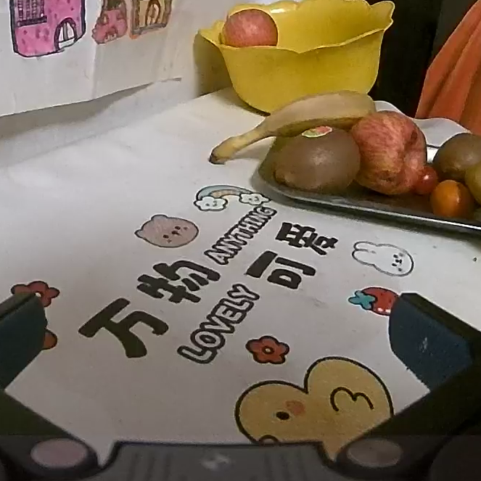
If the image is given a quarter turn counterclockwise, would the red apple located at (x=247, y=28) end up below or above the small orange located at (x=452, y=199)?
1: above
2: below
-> 2
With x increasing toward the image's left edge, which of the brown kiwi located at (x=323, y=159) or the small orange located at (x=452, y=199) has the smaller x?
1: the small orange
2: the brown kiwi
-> 1
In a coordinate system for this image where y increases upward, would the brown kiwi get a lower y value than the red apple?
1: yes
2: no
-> 1
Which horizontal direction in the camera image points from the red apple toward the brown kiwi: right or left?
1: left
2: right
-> 2
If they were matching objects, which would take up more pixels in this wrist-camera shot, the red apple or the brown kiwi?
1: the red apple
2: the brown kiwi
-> 2
